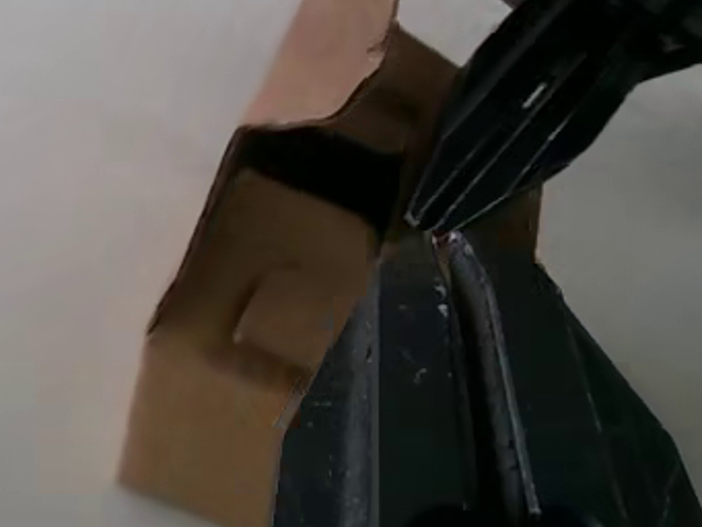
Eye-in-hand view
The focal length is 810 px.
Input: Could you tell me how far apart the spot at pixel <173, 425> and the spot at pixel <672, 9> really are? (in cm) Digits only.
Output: 12.9
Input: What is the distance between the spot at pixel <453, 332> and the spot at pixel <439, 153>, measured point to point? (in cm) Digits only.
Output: 8.7
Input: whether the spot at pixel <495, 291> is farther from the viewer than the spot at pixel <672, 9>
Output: no
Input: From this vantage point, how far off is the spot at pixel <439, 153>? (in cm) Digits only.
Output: 15.7
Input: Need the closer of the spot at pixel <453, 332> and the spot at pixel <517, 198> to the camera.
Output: spot at pixel <453, 332>
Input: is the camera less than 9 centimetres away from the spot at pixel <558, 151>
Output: no
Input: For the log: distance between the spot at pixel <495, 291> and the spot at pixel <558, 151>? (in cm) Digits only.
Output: 9.2
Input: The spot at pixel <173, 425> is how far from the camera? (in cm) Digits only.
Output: 16.7
